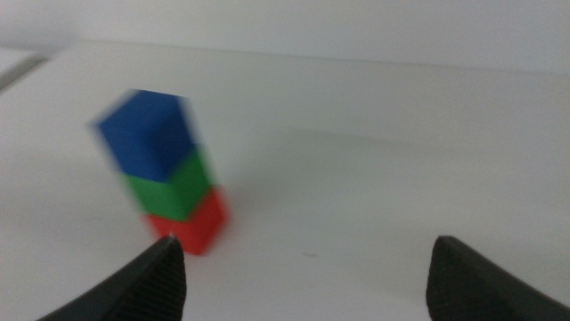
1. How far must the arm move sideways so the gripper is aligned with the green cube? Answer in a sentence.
The left-right offset of the green cube with respect to the end effector is 101 millimeters left.
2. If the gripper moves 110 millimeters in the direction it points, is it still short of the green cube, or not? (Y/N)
Y.
